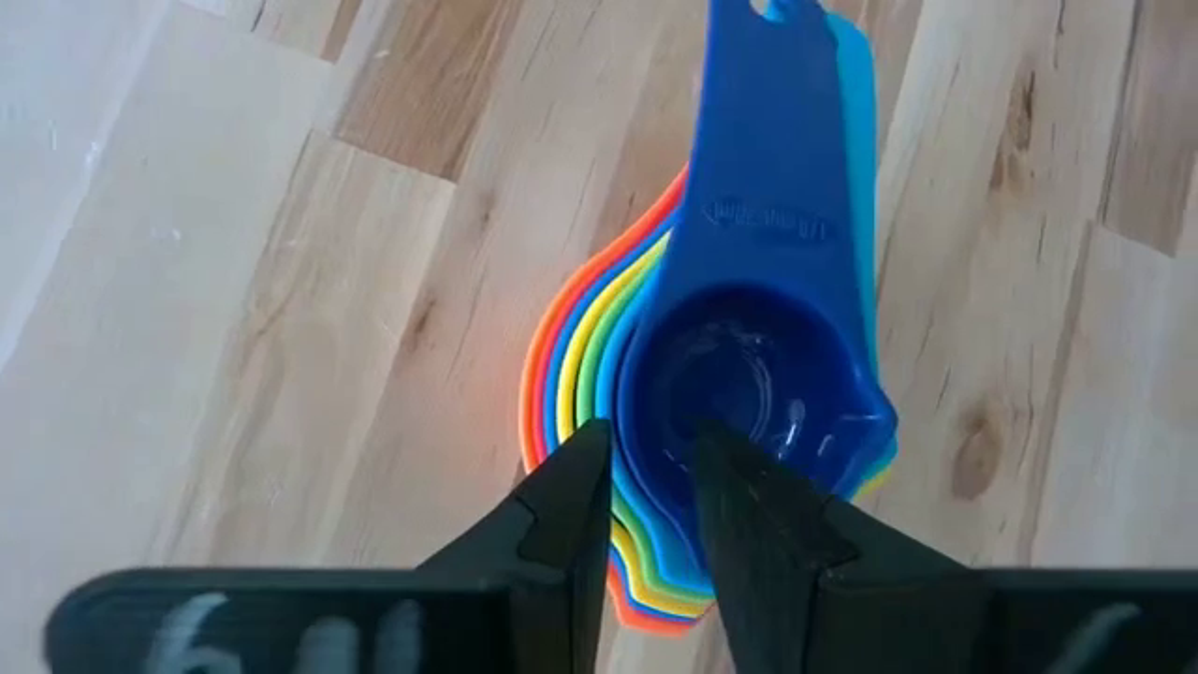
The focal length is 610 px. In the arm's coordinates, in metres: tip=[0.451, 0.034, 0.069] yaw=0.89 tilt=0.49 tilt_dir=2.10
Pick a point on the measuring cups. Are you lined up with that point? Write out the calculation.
Measuring cups: pixel (618, 392)
Spot straight below the gripper: (645, 445)
Offset right in the picture ~ -0.006 m
Offset up in the picture ~ 0.011 m
Picture right, in the arm's axes = (cos(yaw), sin(yaw)) = (cos(0.89), sin(0.89)) = (0.629, 0.777)
Picture up, in the arm's axes = (-sin(yaw), cos(yaw)) = (-0.777, 0.629)
Move = offset right * picture right + offset up * picture up = -0.006 * (0.629, 0.777) + 0.011 * (-0.777, 0.629) = (-0.012, 0.002) m
Target = tip + move = (0.451, 0.034) + (-0.012, 0.002) = (0.439, 0.036) m
Length of the move = sqrt((-0.012)**2 + 0.002**2) = 0.012 m
Lined up (within 0.02 m)? 0.012 < 0.02, so yes
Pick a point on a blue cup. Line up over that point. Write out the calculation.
Blue cup: pixel (751, 375)
Spot straight below the gripper: (645, 445)
Offset right in the picture ~ 0.026 m
Offset up in the picture ~ 0.014 m
Picture right, in the arm's axes = (cos(yaw), sin(yaw)) = (cos(0.89), sin(0.89)) = (0.629, 0.777)
Picture up, in the arm's axes = (-sin(yaw), cos(yaw)) = (-0.777, 0.629)
Move = offset right * picture right + offset up * picture up = 0.026 * (0.629, 0.777) + 0.014 * (-0.777, 0.629) = (0.005, 0.029) m
Target = tip + move = (0.451, 0.034) + (0.005, 0.029) = (0.456, 0.063) m
Length of the move = sqrt(0.005**2 + 0.029**2) = 0.029 m
Already lined up (within 0.02 m)? 0.029 >= 0.02, so no
